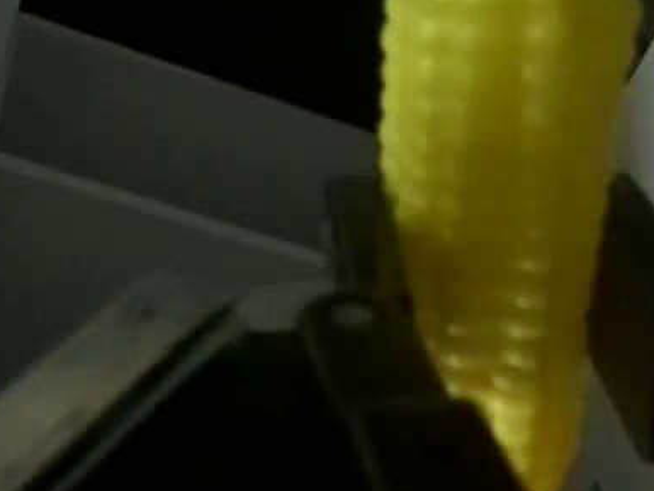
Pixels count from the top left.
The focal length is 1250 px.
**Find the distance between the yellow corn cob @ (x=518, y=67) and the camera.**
14.2 cm

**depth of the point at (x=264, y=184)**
60.3 cm

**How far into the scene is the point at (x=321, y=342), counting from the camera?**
12.3 cm

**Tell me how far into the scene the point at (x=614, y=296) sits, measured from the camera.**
15.4 cm

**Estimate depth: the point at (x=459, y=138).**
14.6 cm

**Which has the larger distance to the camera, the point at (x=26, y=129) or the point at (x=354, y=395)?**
the point at (x=26, y=129)

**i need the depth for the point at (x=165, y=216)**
49.6 cm

